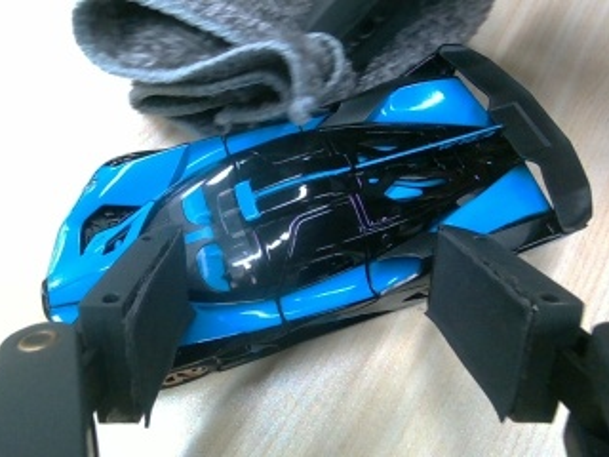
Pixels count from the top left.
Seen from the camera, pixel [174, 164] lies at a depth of 4.8 in.
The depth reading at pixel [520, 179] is 4.9 in.
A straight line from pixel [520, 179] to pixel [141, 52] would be 4.7 in long.
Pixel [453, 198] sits 4.6 in from the camera.
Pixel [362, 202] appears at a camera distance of 4.6 in.
